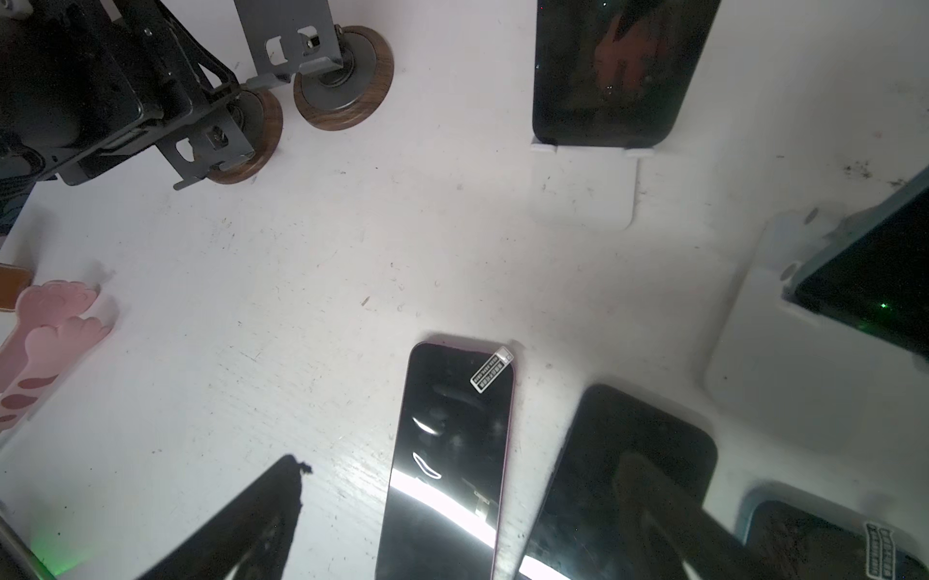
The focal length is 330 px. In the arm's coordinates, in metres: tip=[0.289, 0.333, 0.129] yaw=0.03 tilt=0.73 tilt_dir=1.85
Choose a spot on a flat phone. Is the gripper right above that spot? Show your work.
Flat phone: pixel (453, 402)
Spot straight below the gripper: (502, 420)
Gap right in the picture ≈ -0.031 m
Gap up in the picture ≈ 0.009 m
Picture right, in the arm's axes = (cos(yaw), sin(yaw)) = (cos(0.03), sin(0.03)) = (1.000, 0.030)
Picture up, in the arm's axes = (-sin(yaw), cos(yaw)) = (-0.030, 1.000)
Move = gap right × picture right + gap up × picture up = -0.031 × (1.000, 0.030) + 0.009 × (-0.030, 1.000) = (-0.031, 0.008) m
New position = tip + move = (0.289, 0.333) + (-0.031, 0.008) = (0.258, 0.341) m
Distance to move = √((-0.031)² + 0.008²) = 0.032 m
Lined up (within 0.02 m)? 0.032 ≥ 0.02, so no
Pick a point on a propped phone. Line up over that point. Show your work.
Propped phone: pixel (603, 75)
Spot straight below the gripper: (502, 420)
Gap right in the picture ≈ 0.060 m
Gap up in the picture ≈ 0.156 m
Picture right, in the arm's axes = (cos(yaw), sin(yaw)) = (cos(0.03), sin(0.03)) = (1.000, 0.030)
Picture up, in the arm's axes = (-sin(yaw), cos(yaw)) = (-0.030, 1.000)
Move = gap right × picture right + gap up × picture up = 0.060 × (1.000, 0.030) + 0.156 × (-0.030, 1.000) = (0.055, 0.158) m
New position = tip + move = (0.289, 0.333) + (0.055, 0.158) = (0.344, 0.491) m
Distance to move = √(0.055² + 0.158²) = 0.167 m
Lined up before moving (within 0.02 m)? 0.167 ≥ 0.02, so no
